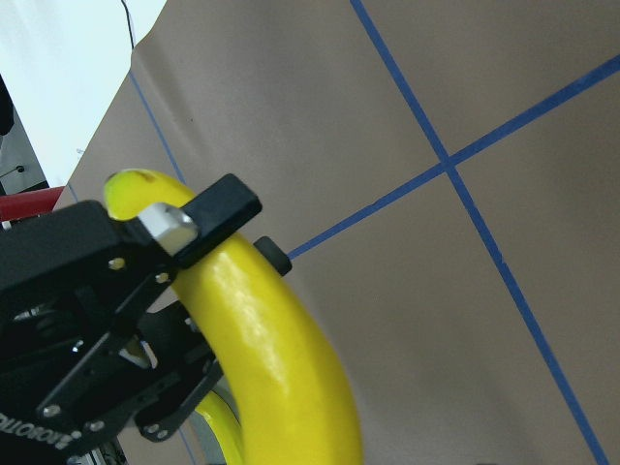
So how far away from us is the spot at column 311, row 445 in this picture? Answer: about 5.3 inches
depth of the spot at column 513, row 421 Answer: about 17.5 inches
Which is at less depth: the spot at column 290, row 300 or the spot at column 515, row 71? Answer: the spot at column 290, row 300
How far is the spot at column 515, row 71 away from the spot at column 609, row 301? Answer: about 8.0 inches
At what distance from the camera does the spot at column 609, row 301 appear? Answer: about 14.3 inches
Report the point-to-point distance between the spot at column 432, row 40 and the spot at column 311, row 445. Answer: about 14.8 inches
